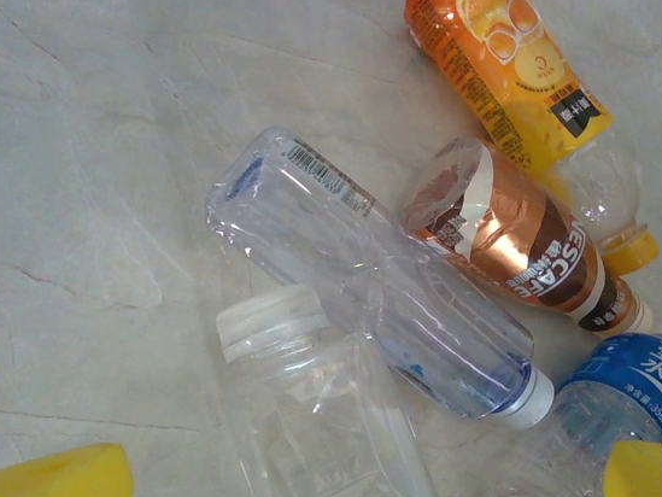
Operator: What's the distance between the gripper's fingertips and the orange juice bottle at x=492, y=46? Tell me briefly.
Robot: 0.236 metres, roughly.
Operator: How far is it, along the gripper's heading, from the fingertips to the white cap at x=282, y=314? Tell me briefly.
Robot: 0.079 metres along the approach axis.
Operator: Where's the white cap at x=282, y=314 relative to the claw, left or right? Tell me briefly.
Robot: Left, as far as I can tell.
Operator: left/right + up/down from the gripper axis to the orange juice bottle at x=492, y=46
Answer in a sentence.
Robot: Shift 0.068 metres right and 0.078 metres up.
